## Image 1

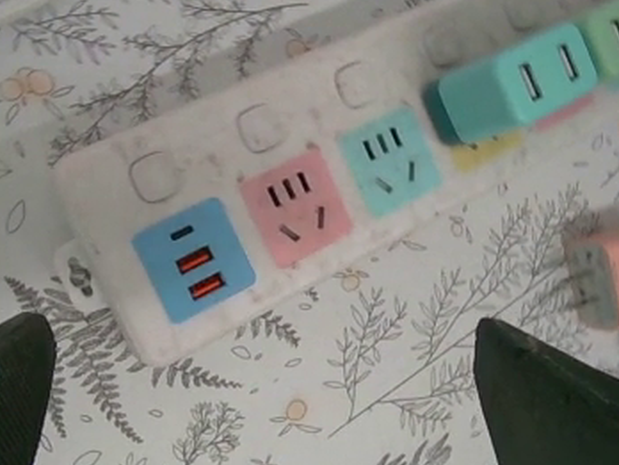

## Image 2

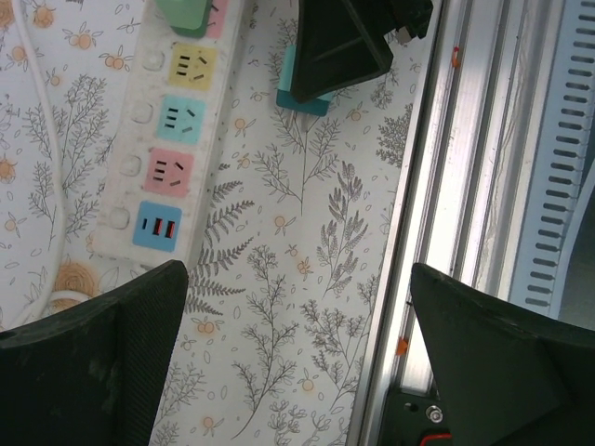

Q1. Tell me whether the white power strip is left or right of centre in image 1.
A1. left

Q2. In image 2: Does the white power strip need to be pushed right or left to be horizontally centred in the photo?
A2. right

